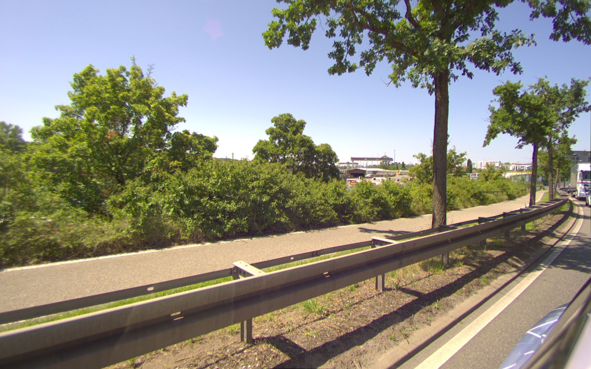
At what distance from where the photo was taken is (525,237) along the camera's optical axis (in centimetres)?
776

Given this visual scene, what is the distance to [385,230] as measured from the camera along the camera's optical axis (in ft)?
26.8

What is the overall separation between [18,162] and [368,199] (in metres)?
8.64

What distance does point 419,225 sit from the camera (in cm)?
916

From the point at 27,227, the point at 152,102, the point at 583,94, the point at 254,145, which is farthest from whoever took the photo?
the point at 583,94

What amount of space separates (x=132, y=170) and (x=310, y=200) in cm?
455

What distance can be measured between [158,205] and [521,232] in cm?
962

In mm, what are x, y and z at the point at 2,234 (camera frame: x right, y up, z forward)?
(-4273, -757, 4524)

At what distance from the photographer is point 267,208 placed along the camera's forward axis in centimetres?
722

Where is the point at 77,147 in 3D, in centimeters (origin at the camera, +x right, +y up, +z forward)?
(-479, 73, 683)

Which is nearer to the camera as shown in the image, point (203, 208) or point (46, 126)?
point (203, 208)

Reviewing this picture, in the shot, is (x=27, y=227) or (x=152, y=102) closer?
(x=27, y=227)

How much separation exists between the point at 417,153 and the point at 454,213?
12.0 metres

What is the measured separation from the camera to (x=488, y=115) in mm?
16566

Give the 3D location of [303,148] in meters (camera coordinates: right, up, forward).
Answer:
(0.55, 1.50, 14.81)

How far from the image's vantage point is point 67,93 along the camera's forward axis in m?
8.42

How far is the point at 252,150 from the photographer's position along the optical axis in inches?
589

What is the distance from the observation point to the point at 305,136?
15.9 m

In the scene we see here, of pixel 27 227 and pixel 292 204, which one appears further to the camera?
pixel 292 204

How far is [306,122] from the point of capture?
1673cm

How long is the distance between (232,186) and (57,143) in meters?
3.99

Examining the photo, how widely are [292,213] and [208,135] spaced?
3937 millimetres

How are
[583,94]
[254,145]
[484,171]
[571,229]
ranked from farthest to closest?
[484,171] > [583,94] > [254,145] > [571,229]
